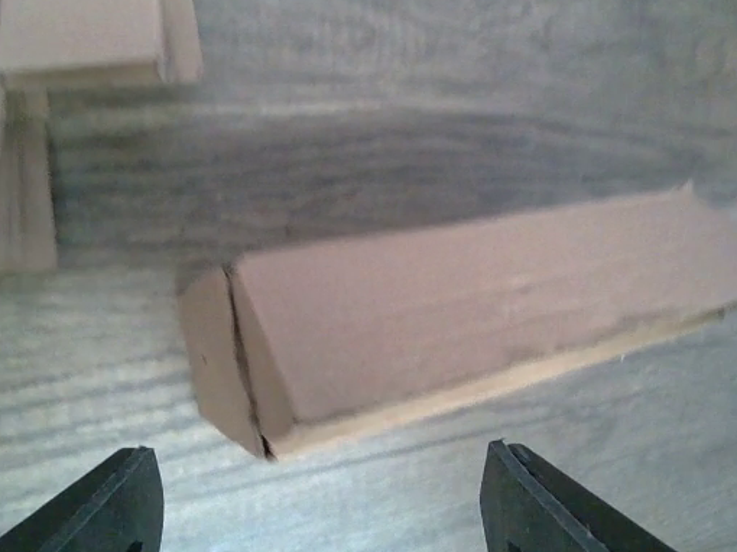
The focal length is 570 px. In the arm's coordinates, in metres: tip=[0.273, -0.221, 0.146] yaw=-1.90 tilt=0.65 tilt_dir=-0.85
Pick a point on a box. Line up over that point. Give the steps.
Box: at (321, 343)
Spot straight below the gripper: (264, 442)
Gap right in the picture ≈ 0.011 m
Gap up in the picture ≈ 0.023 m
Picture right, in the arm's axes = (cos(yaw), sin(yaw)) = (cos(-1.90), sin(-1.90)) = (-0.323, -0.946)
Picture up, in the arm's axes = (-sin(yaw), cos(yaw)) = (0.946, -0.323)
Move = gap right × picture right + gap up × picture up = 0.011 × (-0.323, -0.946) + 0.023 × (0.946, -0.323) = (0.018, -0.018) m
Target = tip + move = (0.273, -0.221) + (0.018, -0.018) = (0.291, -0.239) m
Distance to move = √(0.018² + (-0.018)²) = 0.025 m
Lined up before the move (within 0.02 m)? 0.025 ≥ 0.02, so no
